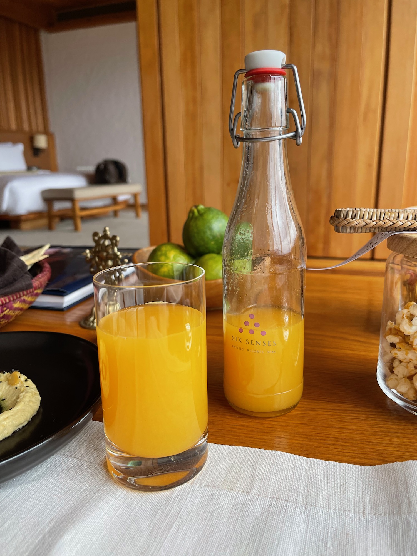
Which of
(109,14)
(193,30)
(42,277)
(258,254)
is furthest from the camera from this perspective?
(109,14)

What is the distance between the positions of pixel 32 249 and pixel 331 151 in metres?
1.04

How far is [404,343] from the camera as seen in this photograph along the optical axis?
46 centimetres

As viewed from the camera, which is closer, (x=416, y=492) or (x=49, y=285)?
(x=416, y=492)

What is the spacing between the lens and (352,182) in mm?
1491

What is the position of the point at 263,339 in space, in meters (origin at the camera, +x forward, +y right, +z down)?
(0.46, 0.06, 0.07)

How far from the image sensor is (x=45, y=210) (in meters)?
5.55

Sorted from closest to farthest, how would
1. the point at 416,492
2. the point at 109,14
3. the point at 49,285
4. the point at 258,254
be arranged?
the point at 416,492 → the point at 258,254 → the point at 49,285 → the point at 109,14

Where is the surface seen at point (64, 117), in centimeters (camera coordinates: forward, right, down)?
(798, -272, -303)

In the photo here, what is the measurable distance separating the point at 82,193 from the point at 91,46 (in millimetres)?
3776

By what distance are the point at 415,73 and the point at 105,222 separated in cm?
535

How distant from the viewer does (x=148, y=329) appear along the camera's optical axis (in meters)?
0.36

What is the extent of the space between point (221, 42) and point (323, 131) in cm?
49

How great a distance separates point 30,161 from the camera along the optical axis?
294 inches

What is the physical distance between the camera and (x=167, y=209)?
1.74 meters

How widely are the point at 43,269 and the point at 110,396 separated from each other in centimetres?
53

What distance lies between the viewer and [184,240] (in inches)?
34.8

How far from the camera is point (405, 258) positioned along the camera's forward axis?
1.66 feet

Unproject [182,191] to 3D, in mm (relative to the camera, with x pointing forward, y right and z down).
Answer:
(1682, -104, -345)

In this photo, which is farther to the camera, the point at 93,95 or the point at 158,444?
the point at 93,95

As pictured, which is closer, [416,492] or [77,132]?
[416,492]

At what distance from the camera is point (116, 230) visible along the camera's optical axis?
5.37 meters

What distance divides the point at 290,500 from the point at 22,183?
547 centimetres
